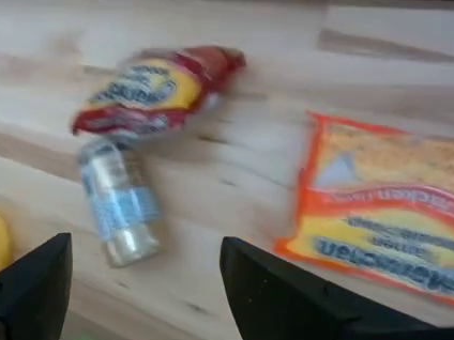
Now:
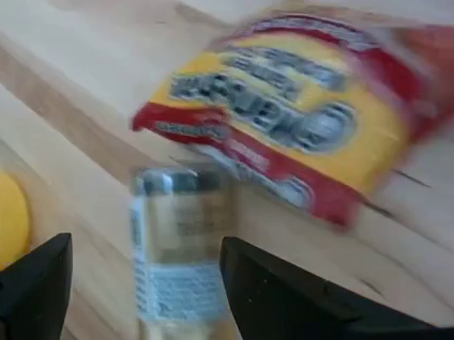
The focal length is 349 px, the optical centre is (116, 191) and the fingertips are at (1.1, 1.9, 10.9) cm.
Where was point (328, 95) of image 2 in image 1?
[164, 78]
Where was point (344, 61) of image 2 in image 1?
[168, 63]
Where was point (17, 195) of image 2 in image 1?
out of view
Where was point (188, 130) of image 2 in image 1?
[106, 122]
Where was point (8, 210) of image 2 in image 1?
out of view
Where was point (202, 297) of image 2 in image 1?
[137, 207]
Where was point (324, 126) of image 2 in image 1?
[166, 91]
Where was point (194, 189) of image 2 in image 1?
[115, 151]
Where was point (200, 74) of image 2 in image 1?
[105, 86]
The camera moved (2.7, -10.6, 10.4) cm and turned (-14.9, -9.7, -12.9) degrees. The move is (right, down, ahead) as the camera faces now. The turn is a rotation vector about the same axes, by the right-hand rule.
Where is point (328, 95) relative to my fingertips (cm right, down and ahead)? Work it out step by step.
Match in image 1: (164, 78)
Lens distortion: small
Without the rotation = (164, 78) rotated by (14.9, 9.7, 12.9) degrees = (277, -18)
Shift in y = -18 − 95 = -113 px
Pixels from centre = -18 − 191 = -209 px
Depth = (focal length × move down − pixels from centre × move ahead) ÷ shift = (349 × (-10.6) − (-209) × 10.4) ÷ (-113) = (-3699.4 − (-2173.6)) ÷ (-113) = -1525.8 ÷ (-113) = 13.5 cm
Right of the camera = (x − centre x) × depth ÷ focal length = (328 − 116) × 13.5 ÷ 349 = 8.2 cm
Down from the camera = (y − centre y) × depth ÷ focal length = (95 − 191) × 13.5 ÷ 349 = -3.7 cm
From the fingertips = (right, down, depth) − fingertips = (8.2, -3.7, 13.5) − (1.1, 1.9, 10.9) = (7.1, -5.6, 2.6) cm
Would the fingertips close on that exact spot? no
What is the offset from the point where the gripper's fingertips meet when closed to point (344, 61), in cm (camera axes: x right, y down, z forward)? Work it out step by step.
Match in image 1: (168, 63)
Lens distortion: small
Without the rotation = (168, 63) rotated by (14.9, 9.7, 12.9) degrees = (288, -37)
Shift in y = -37 − 61 = -98 px
Pixels from centre = -37 − 191 = -228 px
Depth = (focal length × move down − pixels from centre × move ahead) ÷ shift = (349 × (-10.6) − (-228) × 10.4) ÷ (-98) = (-3699.4 − (-2371.2)) ÷ (-98) = -1328.2 ÷ (-98) = 13.6 cm
Right of the camera = (x − centre x) × depth ÷ focal length = (344 − 116) × 13.6 ÷ 349 = 8.9 cm
Down from the camera = (y − centre y) × depth ÷ focal length = (61 − 191) × 13.6 ÷ 349 = -5.1 cm
From the fingertips = (right, down, depth) − fingertips = (8.9, -5.1, 13.6) − (1.1, 1.9, 10.9) = (7.8, -7.0, 2.7) cm
Would the fingertips close on that exact spot? no
